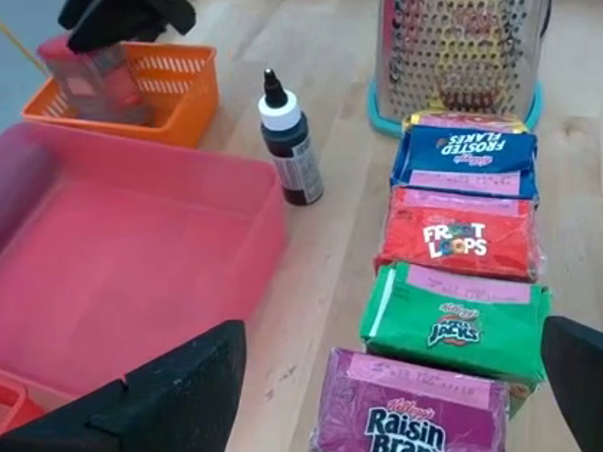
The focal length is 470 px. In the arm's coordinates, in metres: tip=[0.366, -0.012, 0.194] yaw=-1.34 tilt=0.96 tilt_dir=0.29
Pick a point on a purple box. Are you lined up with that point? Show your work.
Purple box: pixel (412, 419)
Spot straight below the gripper: (392, 422)
Gap right in the picture ≈ 0.007 m
Gap up in the picture ≈ 0.000 m
Picture right, in the arm's axes = (cos(yaw), sin(yaw)) = (cos(-1.34), sin(-1.34)) = (0.229, -0.973)
Picture up, in the arm's axes = (-sin(yaw), cos(yaw)) = (0.973, 0.229)
Move = gap right × picture right + gap up × picture up = 0.007 × (0.229, -0.973) + 0.000 × (0.973, 0.229) = (0.002, -0.007) m
Goal = tip + move = (0.366, -0.012) + (0.002, -0.007) = (0.368, -0.019) m
Length of the move = √(0.002² + (-0.007)²) = 0.007 m
Lined up (within 0.02 m)? 0.007 < 0.02, so yes
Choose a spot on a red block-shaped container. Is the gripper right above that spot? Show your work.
Red block-shaped container: pixel (101, 240)
Spot straight below the gripper: (392, 422)
Gap right in the picture ≈ -0.237 m
Gap up in the picture ≈ 0.185 m
Picture right, in the arm's axes = (cos(yaw), sin(yaw)) = (cos(-1.34), sin(-1.34)) = (0.229, -0.973)
Picture up, in the arm's axes = (-sin(yaw), cos(yaw)) = (0.973, 0.229)
Move = gap right × picture right + gap up × picture up = -0.237 × (0.229, -0.973) + 0.185 × (0.973, 0.229) = (0.126, 0.273) m
Goal = tip + move = (0.366, -0.012) + (0.126, 0.273) = (0.492, 0.261) m
Length of the move = √(0.126² + 0.273²) = 0.301 m
Lined up (within 0.02 m)? 0.301 ≥ 0.02, so no
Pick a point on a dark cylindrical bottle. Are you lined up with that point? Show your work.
Dark cylindrical bottle: pixel (284, 126)
Spot straight below the gripper: (392, 422)
Gap right in the picture ≈ -0.063 m
Gap up in the picture ≈ 0.207 m
Picture right, in the arm's axes = (cos(yaw), sin(yaw)) = (cos(-1.34), sin(-1.34)) = (0.229, -0.973)
Picture up, in the arm's axes = (-sin(yaw), cos(yaw)) = (0.973, 0.229)
Move = gap right × picture right + gap up × picture up = -0.063 × (0.229, -0.973) + 0.207 × (0.973, 0.229) = (0.187, 0.109) m
Goal = tip + move = (0.366, -0.012) + (0.187, 0.109) = (0.553, 0.097) m
Length of the move = √(0.187² + 0.109²) = 0.216 m
Lined up (within 0.02 m)? 0.216 ≥ 0.02, so no
